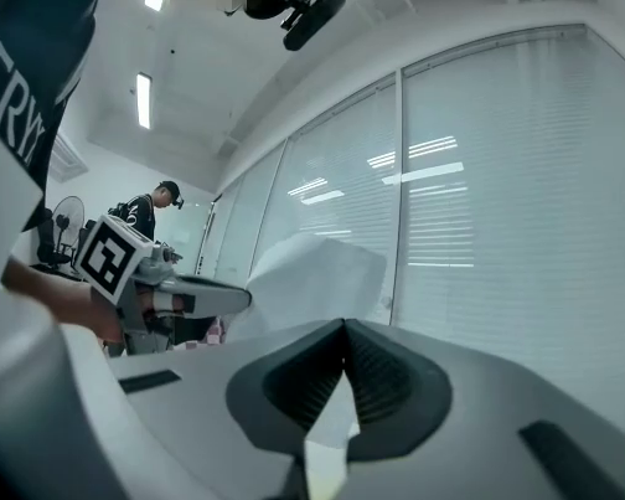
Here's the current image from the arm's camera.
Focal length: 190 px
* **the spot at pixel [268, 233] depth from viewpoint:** 1260 mm.
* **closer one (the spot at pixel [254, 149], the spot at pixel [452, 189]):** The spot at pixel [452, 189].
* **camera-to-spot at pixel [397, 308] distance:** 536 mm.
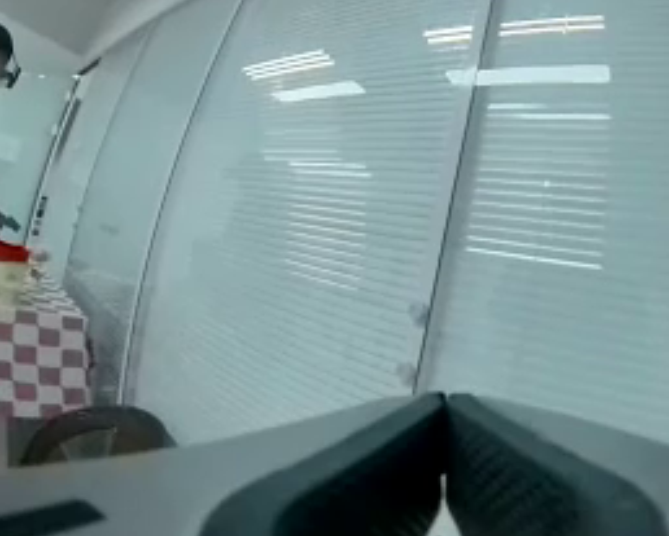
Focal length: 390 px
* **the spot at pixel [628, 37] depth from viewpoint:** 479 mm.
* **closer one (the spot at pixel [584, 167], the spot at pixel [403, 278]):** The spot at pixel [584, 167].
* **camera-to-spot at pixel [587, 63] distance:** 529 mm.
